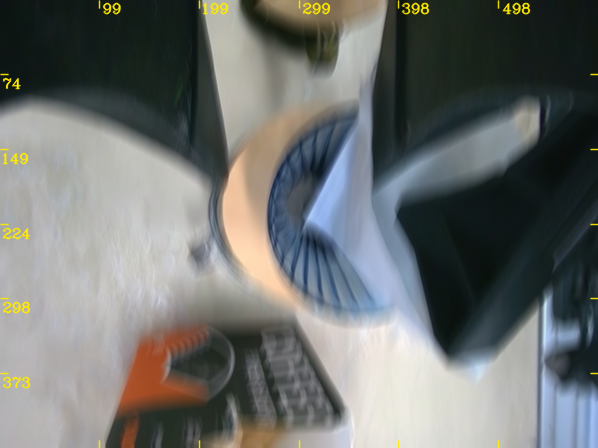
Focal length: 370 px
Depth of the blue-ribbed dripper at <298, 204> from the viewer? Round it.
Around 20 centimetres.
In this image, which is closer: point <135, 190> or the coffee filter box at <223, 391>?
The coffee filter box at <223, 391>.
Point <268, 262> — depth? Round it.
Around 21 centimetres.
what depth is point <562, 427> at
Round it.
Around 42 centimetres.
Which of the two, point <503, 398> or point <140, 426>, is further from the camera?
Point <503, 398>.
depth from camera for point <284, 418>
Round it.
Around 20 centimetres.
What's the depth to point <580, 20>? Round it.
Around 4 centimetres.
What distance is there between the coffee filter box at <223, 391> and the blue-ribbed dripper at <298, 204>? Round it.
Around 13 centimetres.
